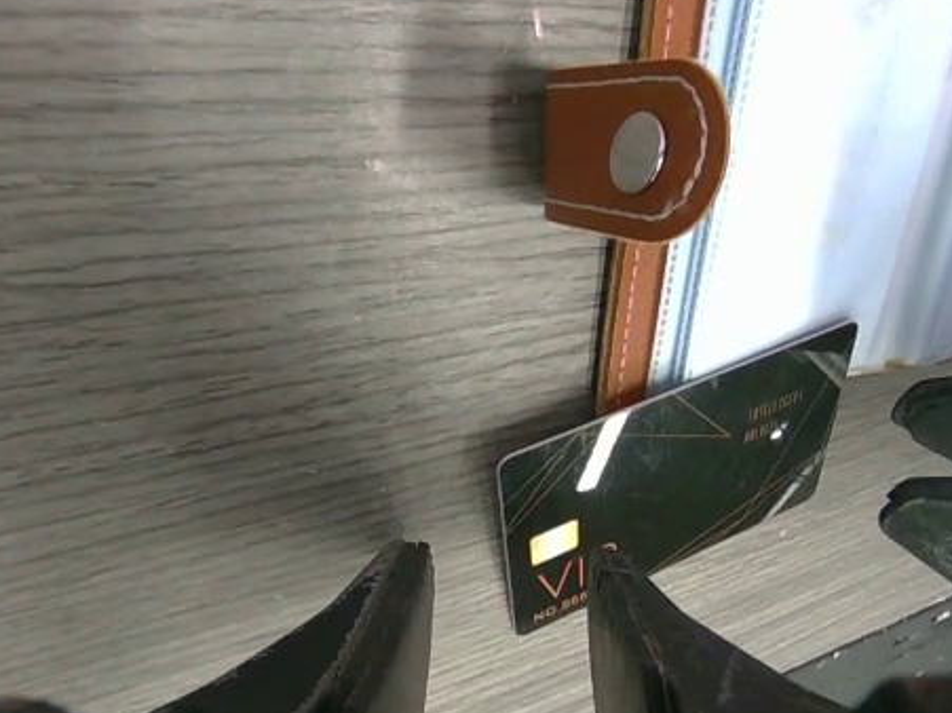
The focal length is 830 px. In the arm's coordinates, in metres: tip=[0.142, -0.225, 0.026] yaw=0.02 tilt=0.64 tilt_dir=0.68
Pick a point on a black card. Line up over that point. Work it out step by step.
Black card: at (665, 477)
Where the gripper would land: (468, 525)
Error right in the image ≈ 0.042 m
Error up in the image ≈ 0.002 m
Image right, in the arm's axes = (cos(yaw), sin(yaw)) = (cos(0.02), sin(0.02)) = (1.000, 0.020)
Image up, in the arm's axes = (-sin(yaw), cos(yaw)) = (-0.020, 1.000)
Move = error right · image right + error up · image up = 0.042 · (1.000, 0.020) + 0.002 · (-0.020, 1.000) = (0.042, 0.003) m
New position = tip + move = (0.142, -0.225) + (0.042, 0.003) = (0.184, -0.222) m
Distance to move = √(0.042² + 0.003²) = 0.042 m
Already lined up (within 0.02 m)? 0.042 ≥ 0.02, so no
